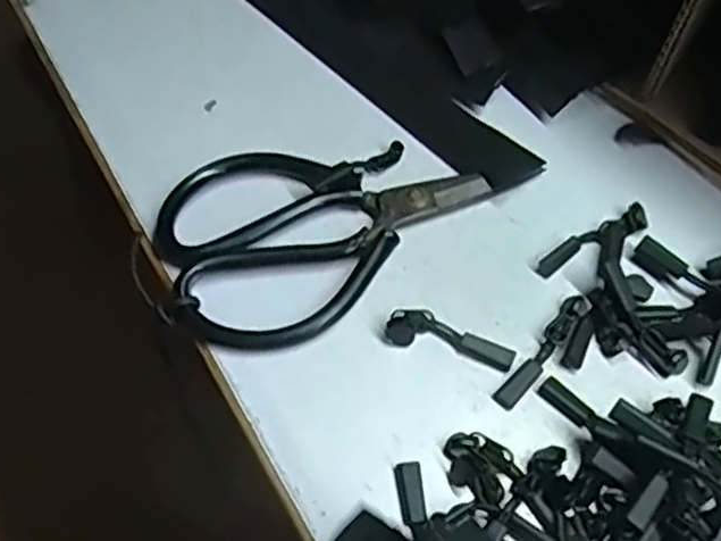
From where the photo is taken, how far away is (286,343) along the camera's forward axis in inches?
13.39

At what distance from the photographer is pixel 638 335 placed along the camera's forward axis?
337 mm

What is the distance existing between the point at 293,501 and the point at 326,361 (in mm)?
61

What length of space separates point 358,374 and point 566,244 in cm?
11.6

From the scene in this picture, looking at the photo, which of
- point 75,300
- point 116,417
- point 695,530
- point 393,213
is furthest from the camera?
point 116,417

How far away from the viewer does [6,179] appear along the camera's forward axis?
144.5cm

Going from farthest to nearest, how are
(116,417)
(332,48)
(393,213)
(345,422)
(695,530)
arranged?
1. (116,417)
2. (332,48)
3. (393,213)
4. (345,422)
5. (695,530)

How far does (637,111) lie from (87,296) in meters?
1.497

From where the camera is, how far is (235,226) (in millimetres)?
365

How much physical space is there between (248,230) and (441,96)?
0.135 m

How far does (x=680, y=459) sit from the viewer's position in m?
0.300

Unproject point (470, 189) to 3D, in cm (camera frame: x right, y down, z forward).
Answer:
(5.3, -3.9, 37.9)

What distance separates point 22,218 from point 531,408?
140.9cm

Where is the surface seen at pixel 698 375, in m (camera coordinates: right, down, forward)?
(0.143, 0.044, 0.333)

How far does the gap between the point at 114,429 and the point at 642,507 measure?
1773 millimetres

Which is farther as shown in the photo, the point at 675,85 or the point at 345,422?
the point at 675,85

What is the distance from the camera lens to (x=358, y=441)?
12.63 inches

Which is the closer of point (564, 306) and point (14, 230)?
point (564, 306)

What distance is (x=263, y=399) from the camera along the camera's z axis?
1.082 feet

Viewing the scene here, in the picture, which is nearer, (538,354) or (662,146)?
(538,354)

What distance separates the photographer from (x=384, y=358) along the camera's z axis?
339mm

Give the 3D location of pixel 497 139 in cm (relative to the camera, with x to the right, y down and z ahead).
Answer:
(7.1, -6.8, 40.8)

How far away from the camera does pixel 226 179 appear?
37.7 cm
